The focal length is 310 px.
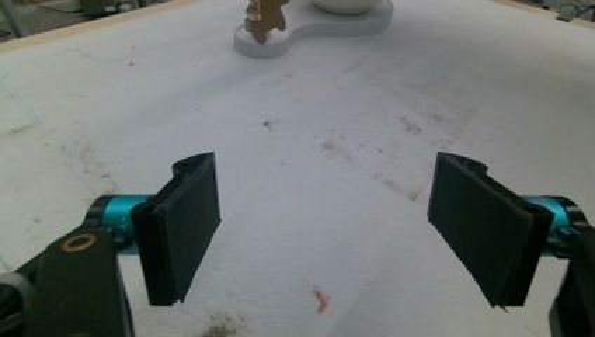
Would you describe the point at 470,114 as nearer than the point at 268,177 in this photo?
No

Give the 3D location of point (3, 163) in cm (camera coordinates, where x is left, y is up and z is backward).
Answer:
(18.7, 0.3, -19.2)

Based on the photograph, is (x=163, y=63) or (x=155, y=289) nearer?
(x=155, y=289)

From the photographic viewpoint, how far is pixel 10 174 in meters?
0.187

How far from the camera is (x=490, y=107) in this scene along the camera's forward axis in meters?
0.279

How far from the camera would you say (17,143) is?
20.5 centimetres

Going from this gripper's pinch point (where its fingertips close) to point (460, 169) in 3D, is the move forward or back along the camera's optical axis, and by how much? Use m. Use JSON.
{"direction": "back", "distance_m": 0.022}

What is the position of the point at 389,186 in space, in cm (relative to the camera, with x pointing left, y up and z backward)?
(-6.1, -1.2, -20.2)

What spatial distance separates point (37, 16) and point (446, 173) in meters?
2.356

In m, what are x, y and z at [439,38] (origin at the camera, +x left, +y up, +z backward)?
(-0.180, 0.165, -0.384)

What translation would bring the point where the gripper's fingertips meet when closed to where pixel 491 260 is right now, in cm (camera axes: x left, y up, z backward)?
(-4.0, -1.6, 3.6)

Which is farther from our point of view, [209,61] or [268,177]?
[209,61]

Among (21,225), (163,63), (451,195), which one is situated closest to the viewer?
(451,195)

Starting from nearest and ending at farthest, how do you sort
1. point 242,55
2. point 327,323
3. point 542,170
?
point 327,323
point 542,170
point 242,55

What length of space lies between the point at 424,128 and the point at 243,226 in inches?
6.59

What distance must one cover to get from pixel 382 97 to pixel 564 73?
238mm

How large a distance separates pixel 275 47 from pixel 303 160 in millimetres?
153

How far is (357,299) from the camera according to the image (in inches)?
5.87

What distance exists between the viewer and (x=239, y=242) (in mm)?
166

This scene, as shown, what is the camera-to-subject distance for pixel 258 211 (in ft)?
0.595

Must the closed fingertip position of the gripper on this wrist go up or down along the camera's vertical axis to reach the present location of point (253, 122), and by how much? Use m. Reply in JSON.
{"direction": "up", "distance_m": 0.043}

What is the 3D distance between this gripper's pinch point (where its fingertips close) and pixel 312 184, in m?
0.085

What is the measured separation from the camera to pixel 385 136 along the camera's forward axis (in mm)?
237

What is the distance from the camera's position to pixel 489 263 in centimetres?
7.9

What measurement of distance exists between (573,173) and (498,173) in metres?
0.060

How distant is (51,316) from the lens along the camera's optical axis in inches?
1.84

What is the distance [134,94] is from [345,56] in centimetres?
21.0
